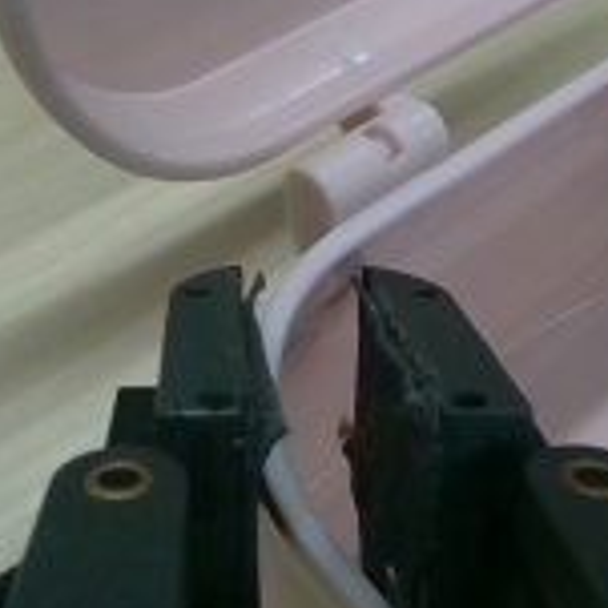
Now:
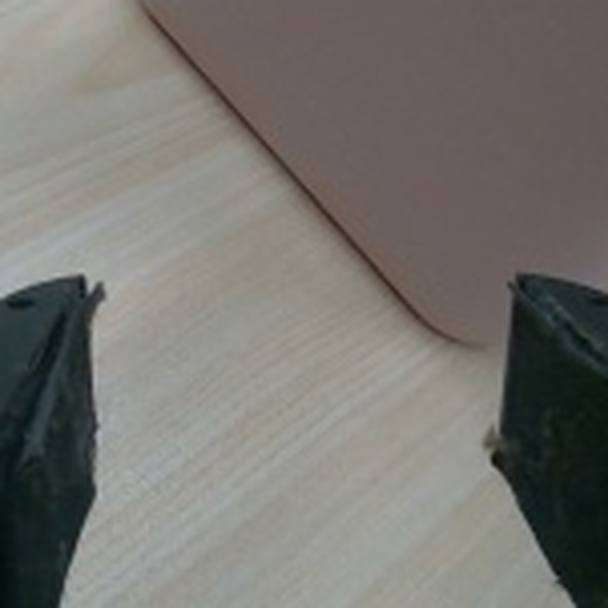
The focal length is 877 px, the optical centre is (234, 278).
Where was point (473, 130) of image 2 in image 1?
out of view
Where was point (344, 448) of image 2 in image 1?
out of view
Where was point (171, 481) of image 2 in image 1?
out of view
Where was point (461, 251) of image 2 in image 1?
out of view
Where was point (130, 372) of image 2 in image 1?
out of view
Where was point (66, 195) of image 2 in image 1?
out of view
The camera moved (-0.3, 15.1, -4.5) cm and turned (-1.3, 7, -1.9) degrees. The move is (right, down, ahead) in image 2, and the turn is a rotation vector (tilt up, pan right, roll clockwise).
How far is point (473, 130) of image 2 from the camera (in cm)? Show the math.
Same point in image 1: out of view, so can't triangulate
Depth ≈ 16.7 cm
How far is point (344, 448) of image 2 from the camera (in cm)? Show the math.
Same point in image 1: out of view, so can't triangulate
Depth ≈ 18.9 cm
